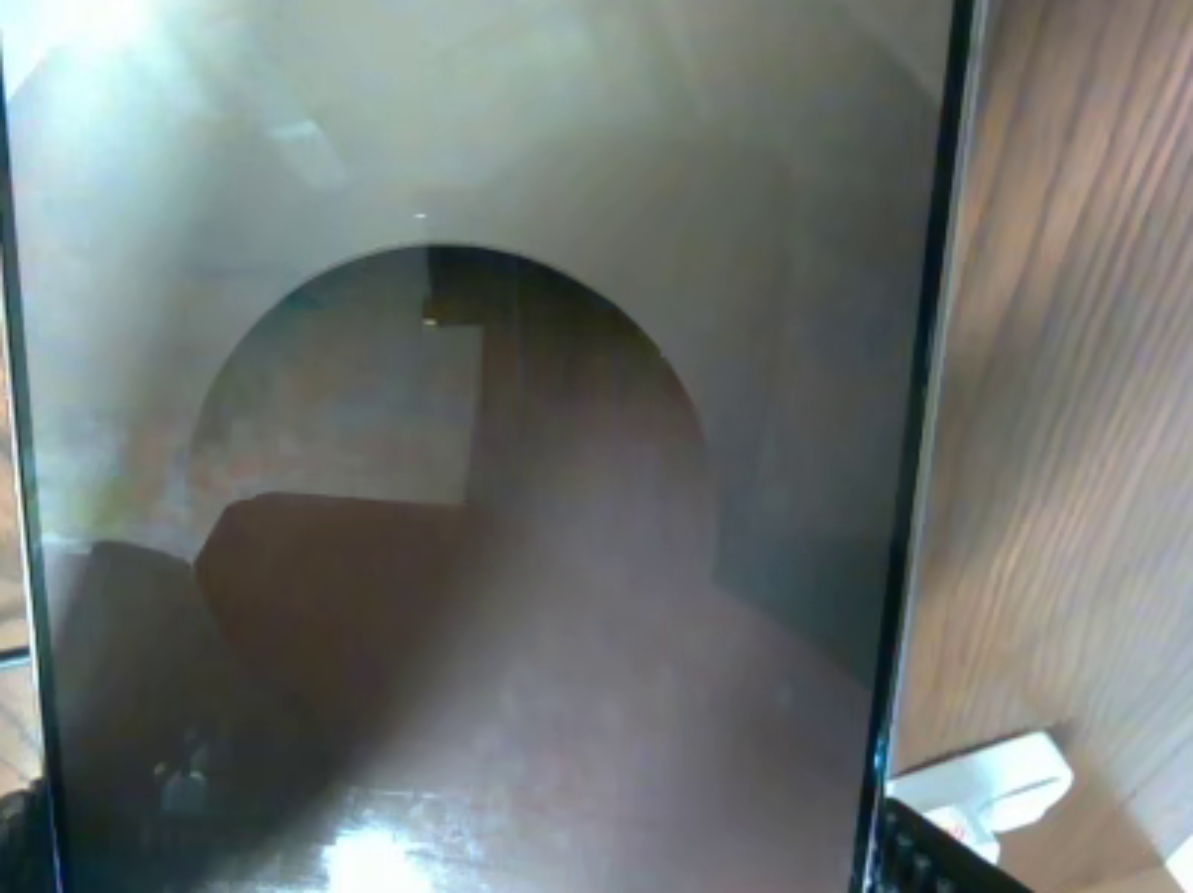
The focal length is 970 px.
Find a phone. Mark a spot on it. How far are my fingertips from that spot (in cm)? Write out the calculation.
Where the fingertips would meet: at (468, 855), depth ≈ 9.5 cm
Phone: at (474, 242), depth ≈ 7.3 cm
Forward = object depth − fingertip depth = 7.3 − 9.5 = -2.2 cm
Right of the fingertips ≈ 0.1 cm
Down from the fingertips ≈ -5.4 cm
Distance = √(forward² + right² + down²) = √((-2.2)² + 0.1² + (-5.4)²) = 5.8 cm
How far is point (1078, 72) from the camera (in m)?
0.208
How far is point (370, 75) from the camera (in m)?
0.070
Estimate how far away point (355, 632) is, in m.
0.080
